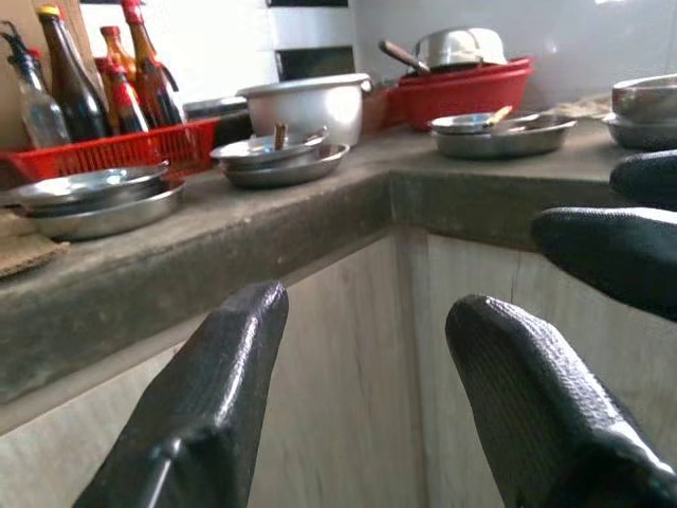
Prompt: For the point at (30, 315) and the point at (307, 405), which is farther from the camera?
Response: The point at (307, 405).

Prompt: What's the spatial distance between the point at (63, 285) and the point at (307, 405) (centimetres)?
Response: Approximately 30.2 centimetres.

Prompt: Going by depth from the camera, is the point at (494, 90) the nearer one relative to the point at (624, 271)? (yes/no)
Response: No.

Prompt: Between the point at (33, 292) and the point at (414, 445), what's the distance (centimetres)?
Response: Approximately 59.8 centimetres.

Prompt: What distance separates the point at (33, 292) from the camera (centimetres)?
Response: Approximately 30.7 centimetres.

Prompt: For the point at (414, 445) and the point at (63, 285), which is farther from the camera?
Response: The point at (414, 445).

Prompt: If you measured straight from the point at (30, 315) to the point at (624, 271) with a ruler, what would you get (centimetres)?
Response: Approximately 35.2 centimetres.

